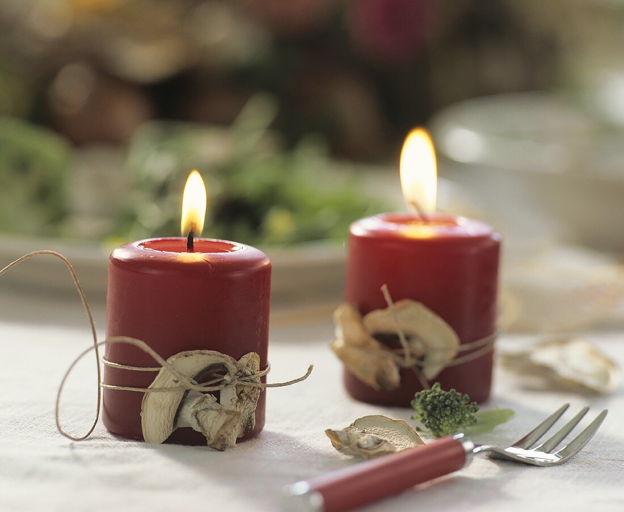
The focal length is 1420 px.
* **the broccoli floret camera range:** 524 millimetres
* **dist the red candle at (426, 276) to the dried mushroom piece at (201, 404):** 118 millimetres
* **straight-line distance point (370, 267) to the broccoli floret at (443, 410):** 77 millimetres
